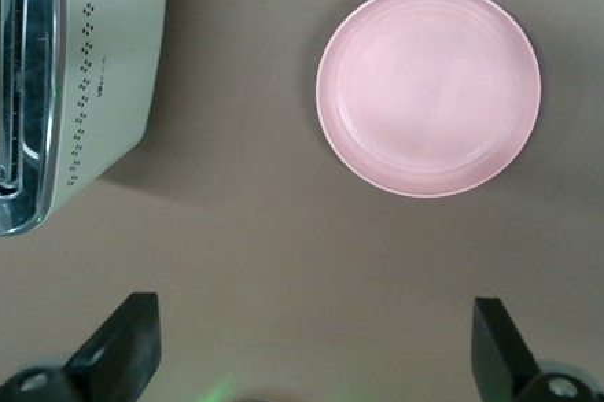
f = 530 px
sideways offset of the pink plate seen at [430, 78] from fingertips: Right 3 in
the pink plate ahead of fingertips along the approach axis: 13 in
required vertical gripper shift to the pink plate, wrist frame: Up 3 in
